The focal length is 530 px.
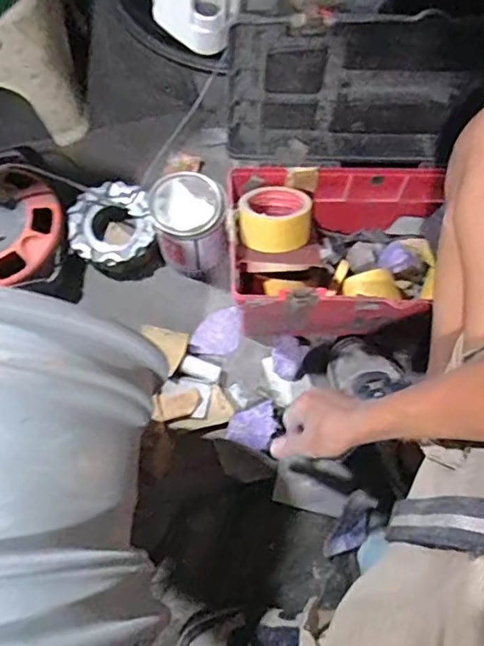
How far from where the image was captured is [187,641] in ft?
2.010

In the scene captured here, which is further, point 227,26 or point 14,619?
point 227,26

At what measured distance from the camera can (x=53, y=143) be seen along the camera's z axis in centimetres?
87.0

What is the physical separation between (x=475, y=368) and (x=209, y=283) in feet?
1.502

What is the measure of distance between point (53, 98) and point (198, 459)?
569mm

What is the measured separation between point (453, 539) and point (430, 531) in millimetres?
32

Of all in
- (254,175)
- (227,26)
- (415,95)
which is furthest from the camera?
(254,175)

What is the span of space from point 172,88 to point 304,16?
44.9 cm

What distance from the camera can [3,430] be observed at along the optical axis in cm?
36.7

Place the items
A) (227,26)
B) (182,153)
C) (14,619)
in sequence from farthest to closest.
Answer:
(182,153), (227,26), (14,619)

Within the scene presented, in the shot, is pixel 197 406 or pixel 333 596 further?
pixel 197 406

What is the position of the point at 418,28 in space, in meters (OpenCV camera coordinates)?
(0.181, -0.302, 0.545)

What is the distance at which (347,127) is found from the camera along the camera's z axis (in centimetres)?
68.5

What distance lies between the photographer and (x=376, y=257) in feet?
2.553

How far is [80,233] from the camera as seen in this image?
78.6cm

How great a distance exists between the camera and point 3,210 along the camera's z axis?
2.428 ft

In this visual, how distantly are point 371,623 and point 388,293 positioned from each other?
0.434m

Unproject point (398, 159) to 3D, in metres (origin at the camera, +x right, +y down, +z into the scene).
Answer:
(0.211, -0.221, 0.719)

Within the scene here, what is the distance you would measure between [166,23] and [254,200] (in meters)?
0.235

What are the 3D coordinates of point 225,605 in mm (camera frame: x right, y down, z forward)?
(-20, 342, 649)

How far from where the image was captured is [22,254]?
2.375 ft

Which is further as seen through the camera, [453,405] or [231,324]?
[231,324]

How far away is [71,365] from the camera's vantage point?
41.4 cm
